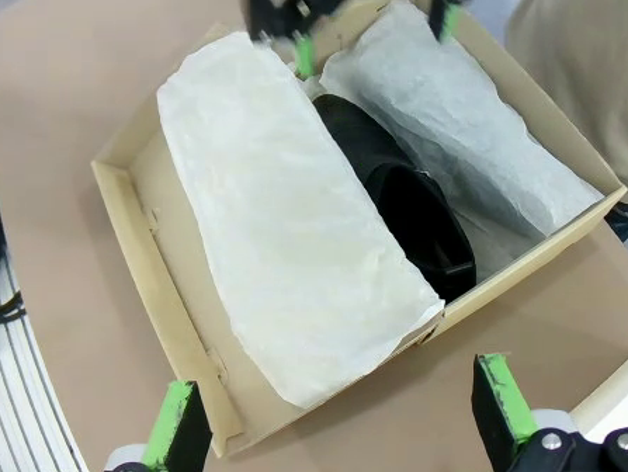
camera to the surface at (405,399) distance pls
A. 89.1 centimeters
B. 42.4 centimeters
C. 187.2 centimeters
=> B.
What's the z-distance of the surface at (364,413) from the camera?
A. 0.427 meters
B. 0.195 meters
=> A.
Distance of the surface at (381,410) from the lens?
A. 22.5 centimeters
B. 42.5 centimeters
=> B.
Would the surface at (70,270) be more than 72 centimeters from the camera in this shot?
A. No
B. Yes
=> A.
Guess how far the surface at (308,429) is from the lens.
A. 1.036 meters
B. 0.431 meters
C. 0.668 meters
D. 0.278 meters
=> B.
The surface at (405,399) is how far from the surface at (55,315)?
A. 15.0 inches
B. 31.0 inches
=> A.
